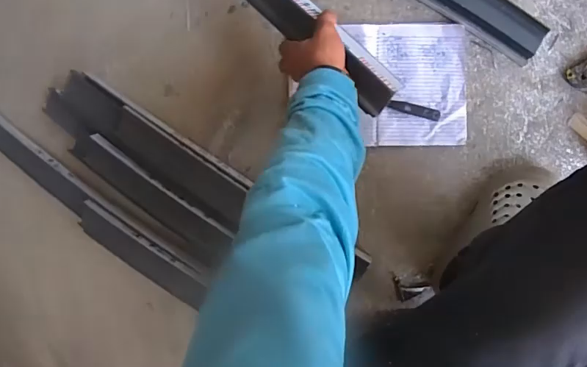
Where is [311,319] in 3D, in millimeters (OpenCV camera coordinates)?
(10, 82, 267)

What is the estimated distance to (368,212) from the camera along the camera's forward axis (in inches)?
29.75

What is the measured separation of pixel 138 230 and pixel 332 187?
0.521 metres

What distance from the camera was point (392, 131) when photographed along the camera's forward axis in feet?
2.311

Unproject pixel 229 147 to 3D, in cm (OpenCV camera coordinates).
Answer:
(-11.3, -6.3, 78.9)

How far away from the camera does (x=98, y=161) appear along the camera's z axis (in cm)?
79.5

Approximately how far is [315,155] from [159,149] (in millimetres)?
436

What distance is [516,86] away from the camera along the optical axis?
25.57 inches

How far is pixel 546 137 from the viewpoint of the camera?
647 mm

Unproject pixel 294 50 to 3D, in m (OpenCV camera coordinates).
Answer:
(-0.005, -0.177, 0.590)

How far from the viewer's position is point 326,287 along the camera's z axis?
0.984 ft

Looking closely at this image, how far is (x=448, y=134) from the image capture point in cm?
68.4

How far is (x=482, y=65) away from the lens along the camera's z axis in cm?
65.5

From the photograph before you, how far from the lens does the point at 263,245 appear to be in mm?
313
